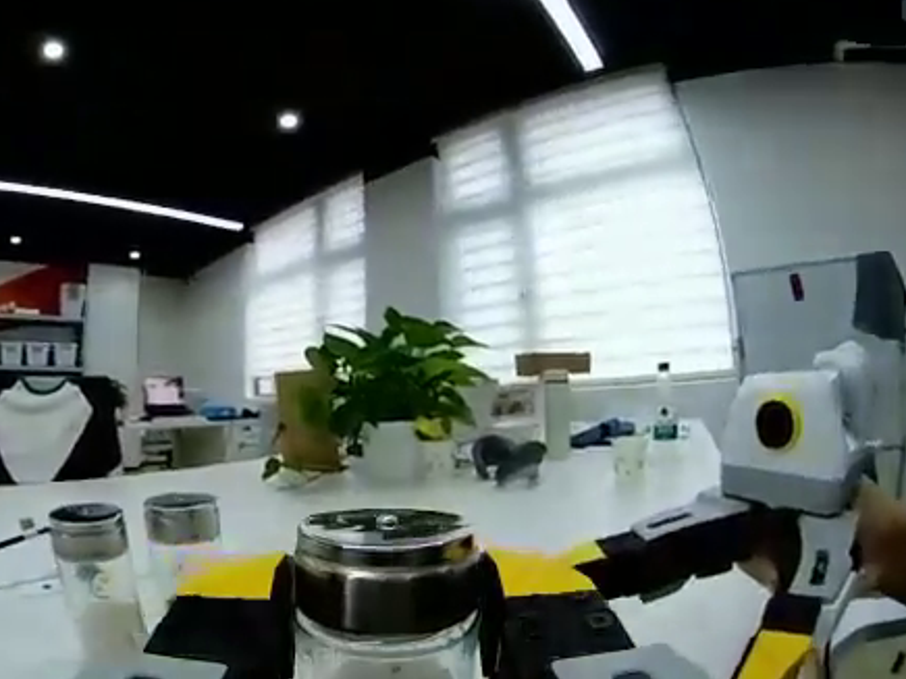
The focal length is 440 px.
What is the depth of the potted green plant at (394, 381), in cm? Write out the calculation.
Real size ≈ 33.2 cm
Edges: (338, 437), (452, 324)
Size in pixels = √((452 − 338)² + (437 − 324)²) = 161 px
Depth = focal length × real size ÷ size in pixels = 440 × 33.2 ÷ 161 = 90.7 cm
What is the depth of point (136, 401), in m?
4.336
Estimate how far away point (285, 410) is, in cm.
106.5
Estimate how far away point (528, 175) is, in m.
2.384
